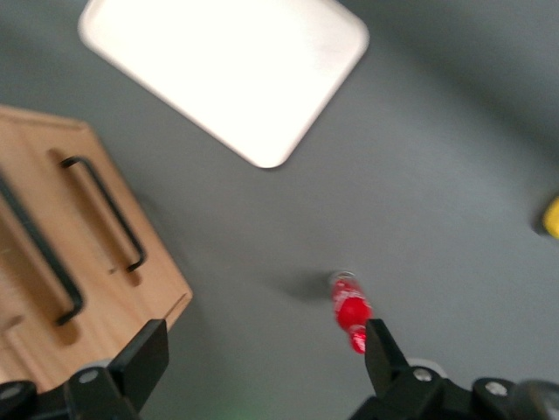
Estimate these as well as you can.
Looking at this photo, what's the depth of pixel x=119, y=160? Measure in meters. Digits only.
0.56

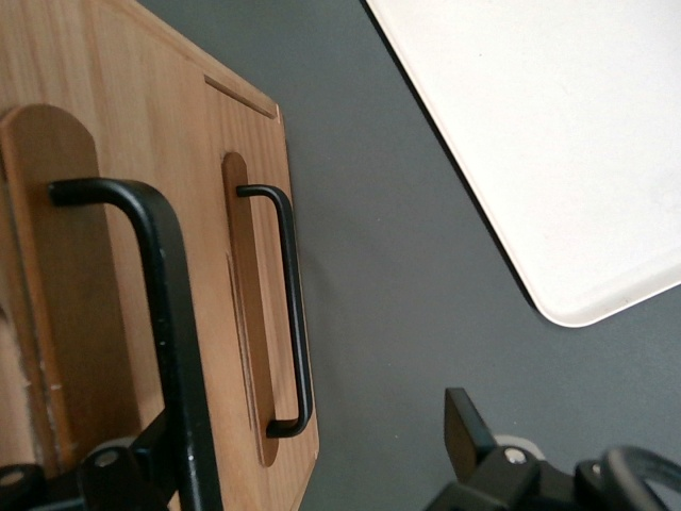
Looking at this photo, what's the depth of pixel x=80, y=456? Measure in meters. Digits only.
0.12

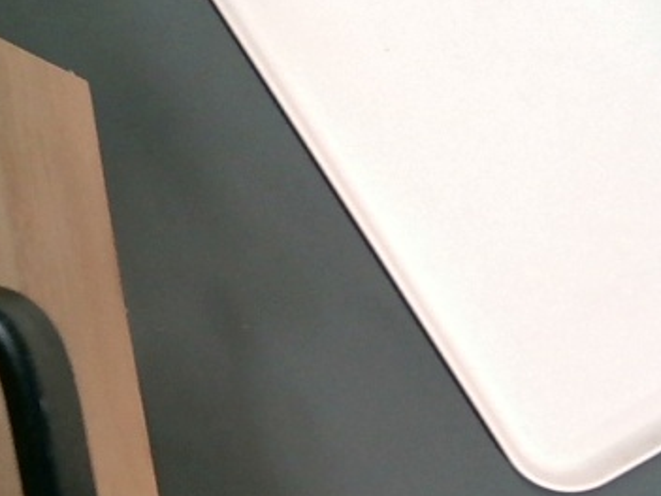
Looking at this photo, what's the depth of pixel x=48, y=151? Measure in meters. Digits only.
0.23

